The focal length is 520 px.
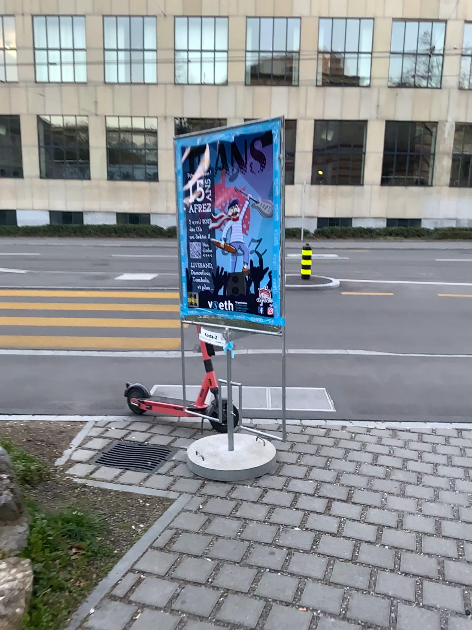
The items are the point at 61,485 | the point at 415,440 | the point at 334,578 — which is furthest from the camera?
the point at 415,440

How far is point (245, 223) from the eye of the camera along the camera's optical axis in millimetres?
3305

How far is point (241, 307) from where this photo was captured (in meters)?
3.43

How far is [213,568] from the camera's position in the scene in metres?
2.41

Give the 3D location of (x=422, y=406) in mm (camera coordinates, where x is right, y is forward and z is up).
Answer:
(1732, 4809, -903)

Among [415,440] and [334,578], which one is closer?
[334,578]

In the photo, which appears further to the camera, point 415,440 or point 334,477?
point 415,440

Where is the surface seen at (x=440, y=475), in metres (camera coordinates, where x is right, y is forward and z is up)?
(1.33, 3.38, -1.08)

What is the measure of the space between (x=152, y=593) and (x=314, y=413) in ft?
8.41

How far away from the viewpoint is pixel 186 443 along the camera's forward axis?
3885 mm

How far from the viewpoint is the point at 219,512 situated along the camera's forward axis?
115 inches

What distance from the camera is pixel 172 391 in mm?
4637

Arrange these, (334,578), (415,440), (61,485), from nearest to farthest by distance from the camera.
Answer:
(334,578), (61,485), (415,440)

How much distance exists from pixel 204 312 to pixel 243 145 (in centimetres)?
115

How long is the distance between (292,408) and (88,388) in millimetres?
1823

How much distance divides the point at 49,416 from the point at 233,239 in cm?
239

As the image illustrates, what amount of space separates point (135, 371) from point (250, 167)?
2243 millimetres

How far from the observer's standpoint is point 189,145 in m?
3.55

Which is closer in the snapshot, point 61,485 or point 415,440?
point 61,485

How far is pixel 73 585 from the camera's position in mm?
2260

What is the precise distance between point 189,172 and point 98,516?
2.23m

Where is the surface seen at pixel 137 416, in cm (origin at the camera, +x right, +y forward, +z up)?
(-85, 454, -94)

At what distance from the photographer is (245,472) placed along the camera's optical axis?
3.34 m
